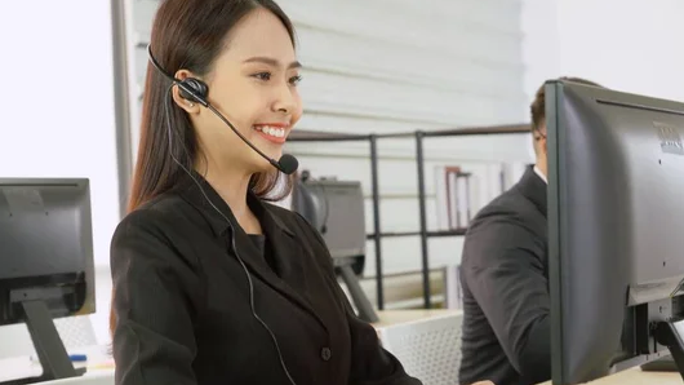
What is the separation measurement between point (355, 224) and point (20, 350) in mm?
1396

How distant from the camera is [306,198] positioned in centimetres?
434

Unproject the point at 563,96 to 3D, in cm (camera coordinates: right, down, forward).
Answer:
(28, -12, 144)

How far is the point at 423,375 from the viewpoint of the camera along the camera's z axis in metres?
2.88

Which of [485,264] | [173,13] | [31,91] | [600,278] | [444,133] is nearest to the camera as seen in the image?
[600,278]

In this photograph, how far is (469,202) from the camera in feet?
18.0

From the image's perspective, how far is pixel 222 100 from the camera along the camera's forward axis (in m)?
1.71

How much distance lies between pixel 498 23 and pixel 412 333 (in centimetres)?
414

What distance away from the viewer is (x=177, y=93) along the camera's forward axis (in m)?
1.72

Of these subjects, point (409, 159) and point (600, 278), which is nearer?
point (600, 278)

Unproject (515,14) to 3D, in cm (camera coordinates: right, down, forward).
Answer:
(105, -107, 693)

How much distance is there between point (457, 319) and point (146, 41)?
6.26 ft

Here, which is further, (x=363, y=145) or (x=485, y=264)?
(x=363, y=145)

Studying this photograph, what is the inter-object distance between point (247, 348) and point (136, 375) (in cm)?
20

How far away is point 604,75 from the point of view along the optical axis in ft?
21.4

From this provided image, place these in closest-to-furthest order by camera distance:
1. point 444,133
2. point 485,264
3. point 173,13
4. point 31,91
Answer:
point 173,13, point 485,264, point 31,91, point 444,133

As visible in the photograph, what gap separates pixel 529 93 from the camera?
6.97m

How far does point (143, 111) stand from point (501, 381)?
126 centimetres

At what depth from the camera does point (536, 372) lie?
8.01ft

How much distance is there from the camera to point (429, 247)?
6172 millimetres

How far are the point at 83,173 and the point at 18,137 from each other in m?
0.31

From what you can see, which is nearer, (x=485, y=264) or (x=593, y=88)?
(x=593, y=88)

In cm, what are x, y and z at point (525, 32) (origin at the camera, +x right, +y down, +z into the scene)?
(111, -97, 695)
